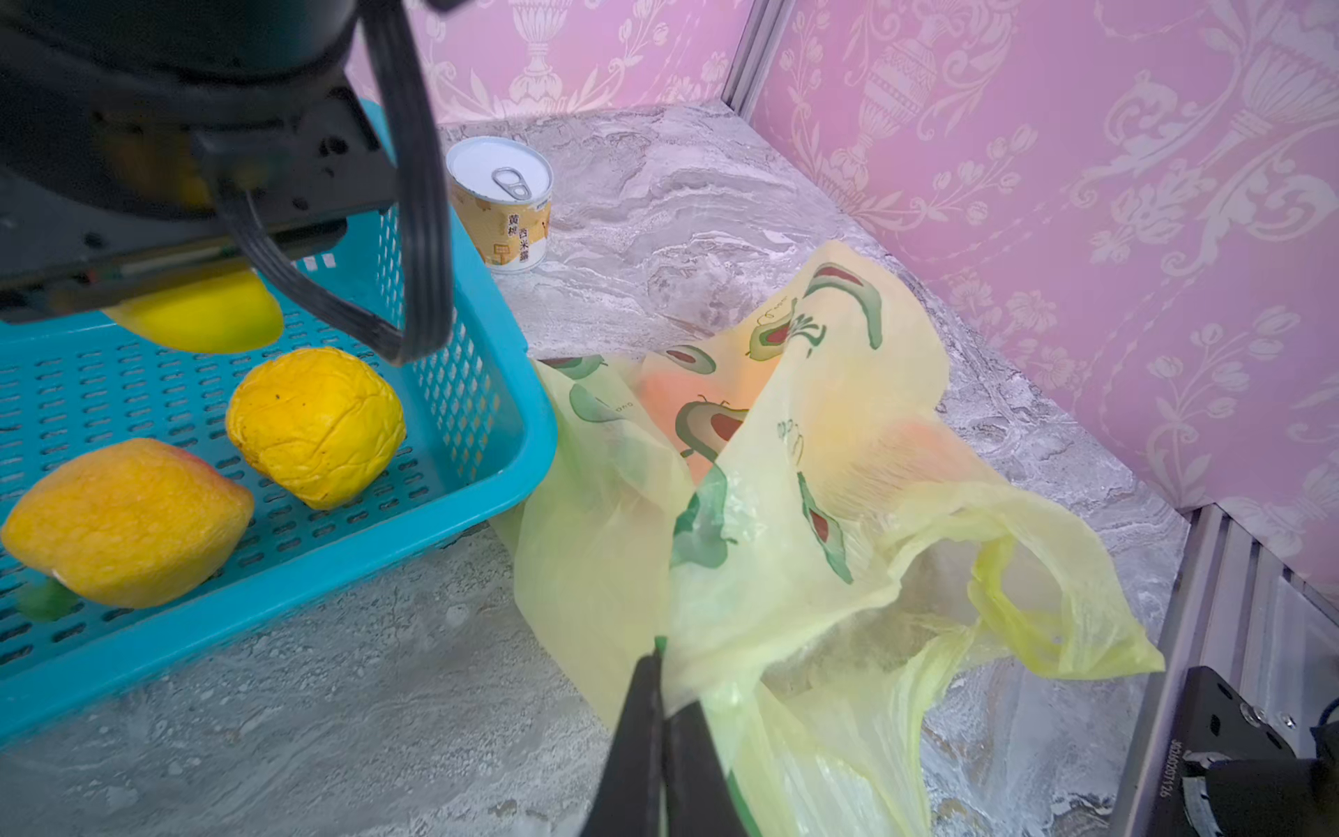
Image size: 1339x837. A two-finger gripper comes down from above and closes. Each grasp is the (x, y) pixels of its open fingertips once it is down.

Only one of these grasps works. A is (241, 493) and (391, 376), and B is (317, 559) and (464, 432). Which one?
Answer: A

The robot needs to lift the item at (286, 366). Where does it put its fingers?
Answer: [[218, 474], [416, 393]]

